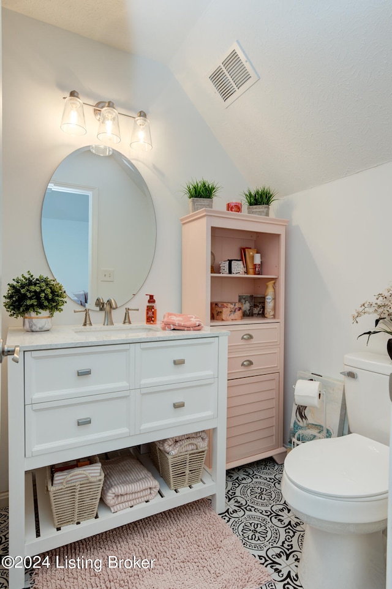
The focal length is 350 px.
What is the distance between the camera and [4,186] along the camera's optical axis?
1808 mm

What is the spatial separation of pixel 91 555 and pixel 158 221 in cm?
180

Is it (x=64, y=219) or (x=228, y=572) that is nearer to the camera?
(x=228, y=572)

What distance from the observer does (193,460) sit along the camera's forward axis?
70.0 inches

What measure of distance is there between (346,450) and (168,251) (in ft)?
4.94

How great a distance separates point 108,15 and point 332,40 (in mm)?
1181

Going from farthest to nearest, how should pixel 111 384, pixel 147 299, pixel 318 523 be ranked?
1. pixel 147 299
2. pixel 111 384
3. pixel 318 523

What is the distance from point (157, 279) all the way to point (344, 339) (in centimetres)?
121

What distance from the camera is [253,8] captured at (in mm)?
1673

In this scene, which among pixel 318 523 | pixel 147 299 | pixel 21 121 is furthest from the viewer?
pixel 147 299

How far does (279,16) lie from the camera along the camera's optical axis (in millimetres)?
1631

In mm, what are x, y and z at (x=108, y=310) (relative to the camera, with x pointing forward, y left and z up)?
(2000, 503, -94)

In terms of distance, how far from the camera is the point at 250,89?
202cm

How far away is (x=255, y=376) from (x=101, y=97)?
1.95 m

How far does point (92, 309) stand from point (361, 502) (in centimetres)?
157

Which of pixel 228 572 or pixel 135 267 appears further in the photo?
pixel 135 267

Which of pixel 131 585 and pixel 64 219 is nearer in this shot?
pixel 131 585

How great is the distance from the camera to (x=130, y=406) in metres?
1.58

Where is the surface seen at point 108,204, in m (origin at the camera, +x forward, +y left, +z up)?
(2.09, 0.52, 0.54)

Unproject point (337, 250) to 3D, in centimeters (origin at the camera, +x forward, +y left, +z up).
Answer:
(210, -86, 27)

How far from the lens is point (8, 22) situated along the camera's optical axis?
1.81m

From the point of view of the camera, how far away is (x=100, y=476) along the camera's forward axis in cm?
154

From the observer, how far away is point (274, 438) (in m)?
2.33
